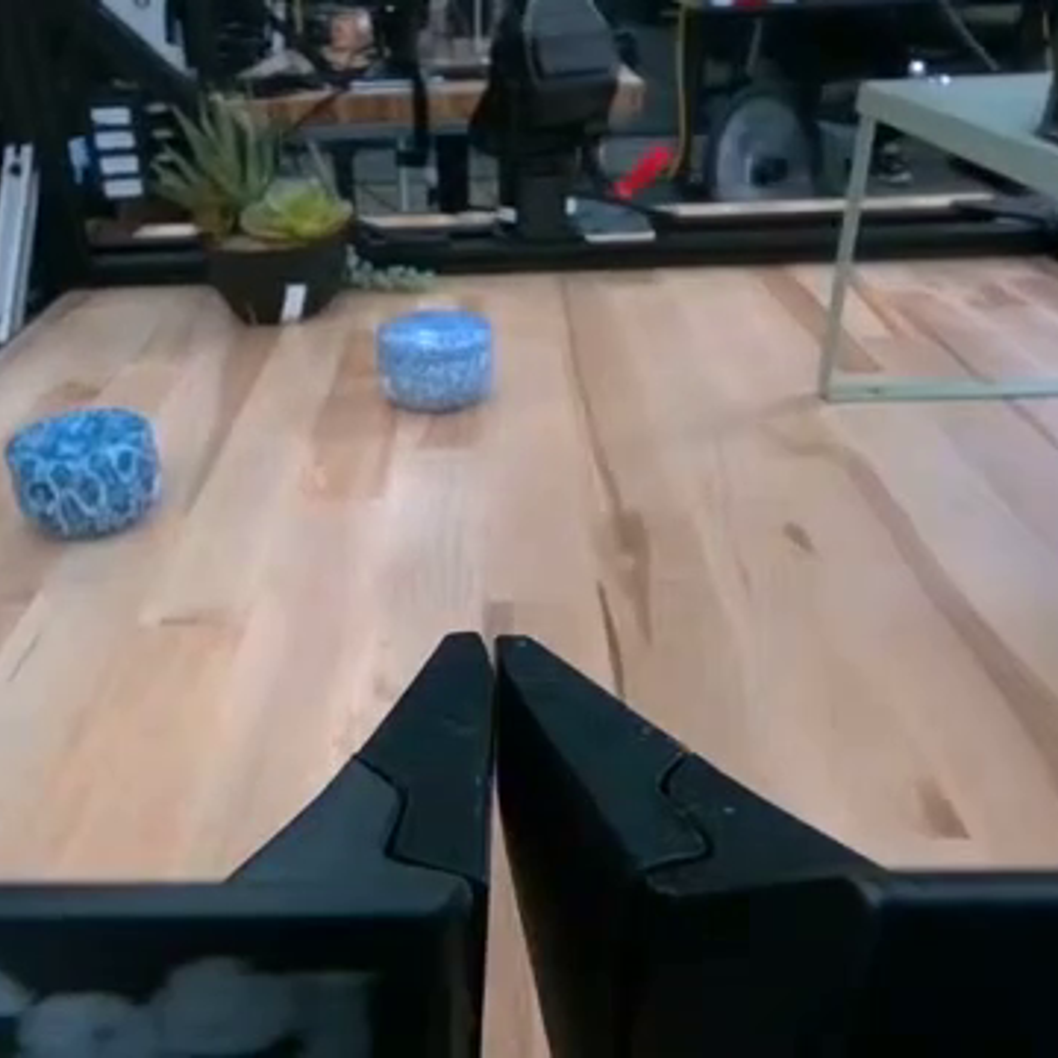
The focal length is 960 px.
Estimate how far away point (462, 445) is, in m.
0.472
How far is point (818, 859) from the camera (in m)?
0.061
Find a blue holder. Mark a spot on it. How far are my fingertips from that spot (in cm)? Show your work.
Where the fingertips would meet: at (509, 688), depth ~ 10.9 cm
Blue holder: at (83, 456), depth ~ 39.7 cm
Ahead = object depth - fingertip depth = 39.7 - 10.9 = 28.8 cm
Right of the fingertips ~ -14.9 cm
Down from the fingertips ~ -4.7 cm
Total distance = sqrt(ahead**2 + right**2 + down**2) = sqrt(28.8**2 + (-14.9)**2 + (-4.7)**2) = 32.8 cm
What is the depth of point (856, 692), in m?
0.305
